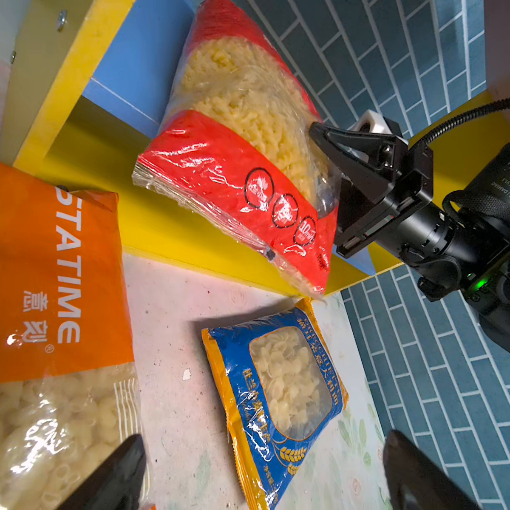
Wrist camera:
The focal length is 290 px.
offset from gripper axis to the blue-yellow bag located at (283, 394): Right by 2.8 cm, down by 18.3 cm
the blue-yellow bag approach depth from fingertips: 18.8 cm
